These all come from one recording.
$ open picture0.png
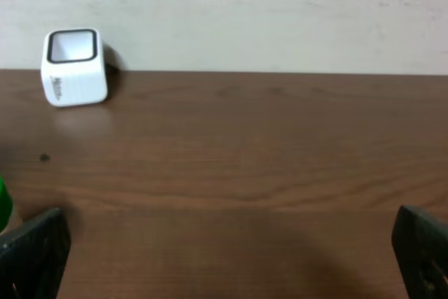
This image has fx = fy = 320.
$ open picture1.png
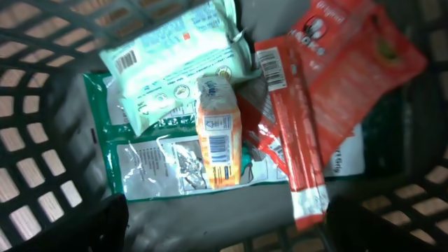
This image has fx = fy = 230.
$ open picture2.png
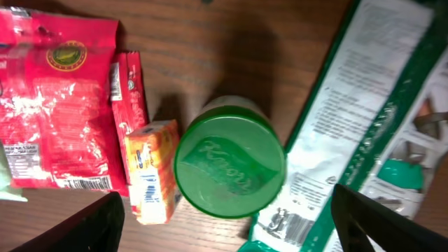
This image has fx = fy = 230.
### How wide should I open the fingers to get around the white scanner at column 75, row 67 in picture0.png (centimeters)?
8.5 cm

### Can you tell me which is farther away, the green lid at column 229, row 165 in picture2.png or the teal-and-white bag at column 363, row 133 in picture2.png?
The teal-and-white bag

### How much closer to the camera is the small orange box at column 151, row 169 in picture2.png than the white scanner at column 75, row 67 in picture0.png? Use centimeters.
29.9 cm

